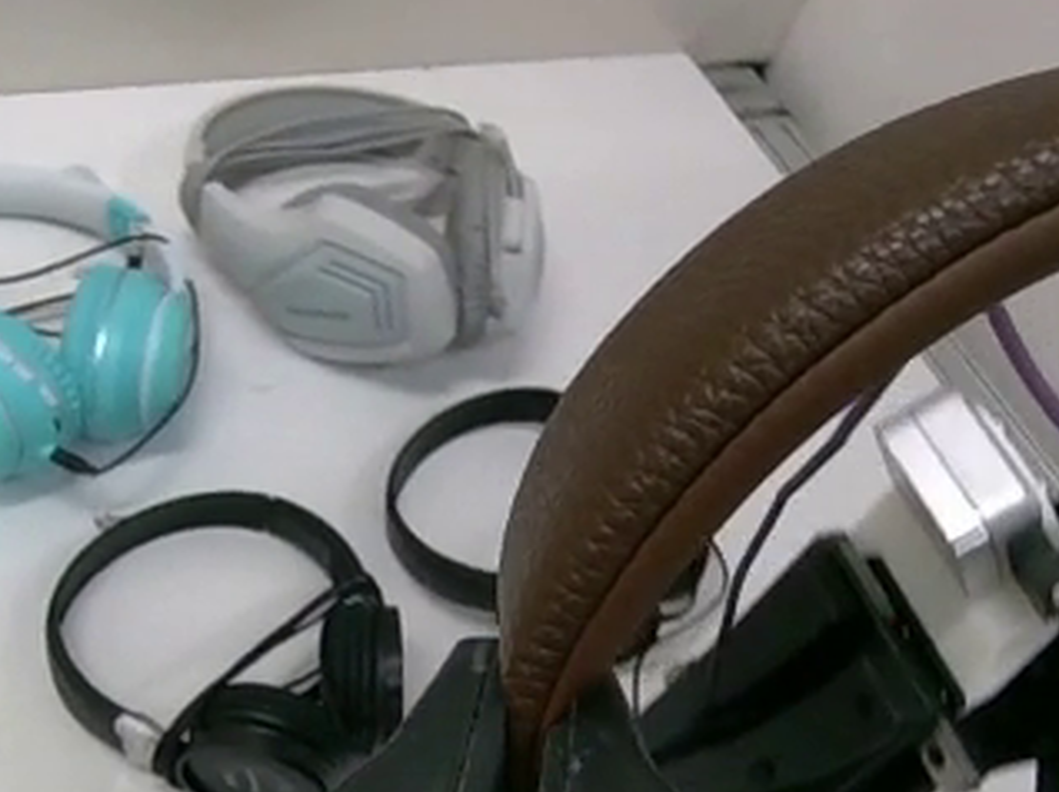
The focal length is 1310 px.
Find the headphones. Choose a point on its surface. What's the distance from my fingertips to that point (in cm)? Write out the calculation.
Where the fingertips would meet: at (536, 677), depth ≈ 14.9 cm
Headphones: at (371, 217), depth ≈ 66.7 cm
Ahead = object depth - fingertip depth = 66.7 - 14.9 = 51.8 cm
Right of the fingertips ≈ -10.5 cm
Down from the fingertips ≈ -17.7 cm
Straight-line distance = √(ahead² + right² + down²) = √(51.8² + (-10.5)² + (-17.7)²) = 55.7 cm
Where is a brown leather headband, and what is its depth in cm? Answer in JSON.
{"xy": [1024, 178], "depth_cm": 10.4}
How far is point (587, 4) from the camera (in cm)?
93.8
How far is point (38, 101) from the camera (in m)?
0.766
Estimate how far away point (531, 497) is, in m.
0.124
